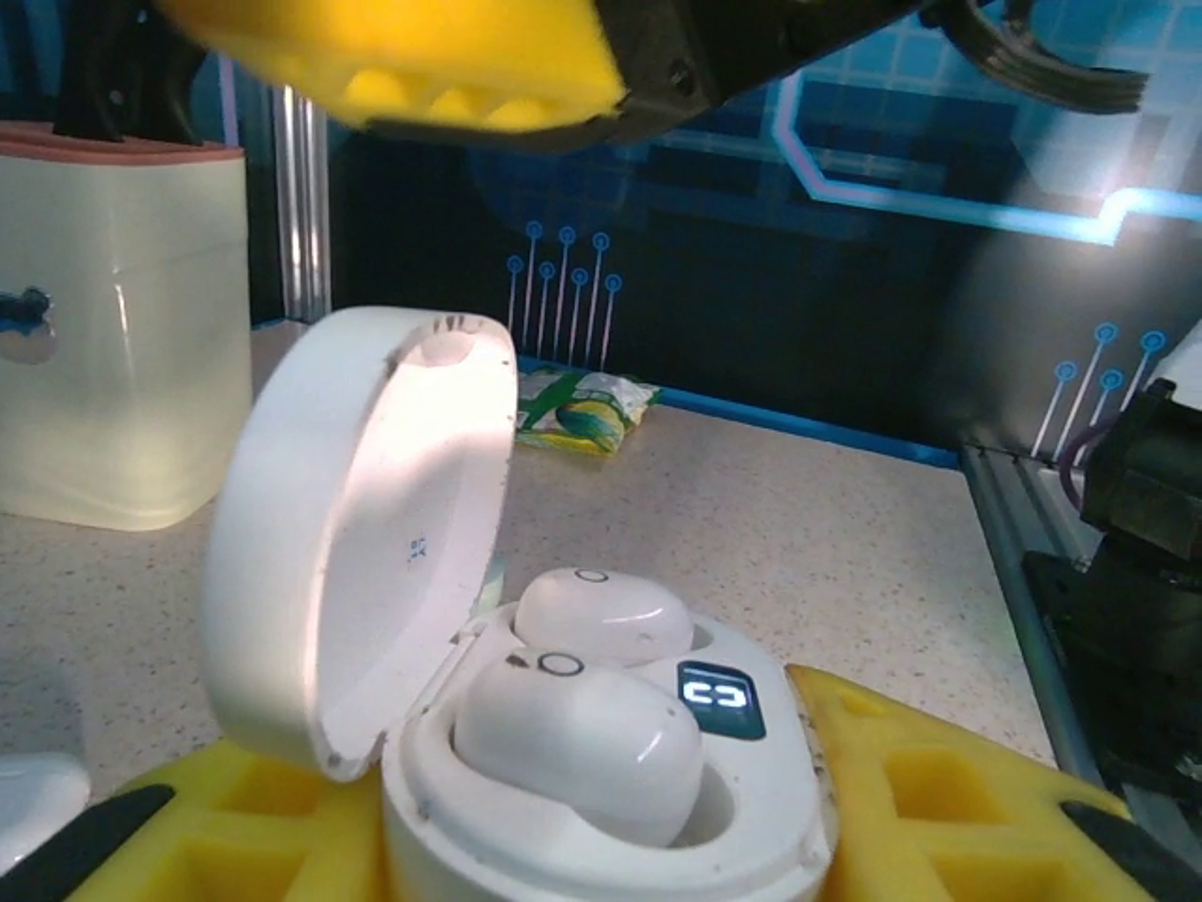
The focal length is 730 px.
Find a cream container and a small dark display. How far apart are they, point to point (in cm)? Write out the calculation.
Cream container: pixel (113, 339), depth ≈ 36.0 cm
Small dark display: pixel (720, 698), depth ≈ 7.0 cm
Offset in the image plane ≈ 26.6 cm
Depth offset = 36.0 - 7.0 = 29.0 cm
Distance = sqrt(offset in the image plane^2 + depth offset^2) = sqrt(26.6^2 + 29.0^2) = 39.4 cm
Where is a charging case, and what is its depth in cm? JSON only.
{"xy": [620, 855], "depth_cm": 5.0}
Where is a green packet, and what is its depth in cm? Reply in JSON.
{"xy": [585, 406], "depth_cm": 58.0}
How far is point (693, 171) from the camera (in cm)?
68.4
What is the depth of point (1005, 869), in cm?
5.3
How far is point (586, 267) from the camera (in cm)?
75.0
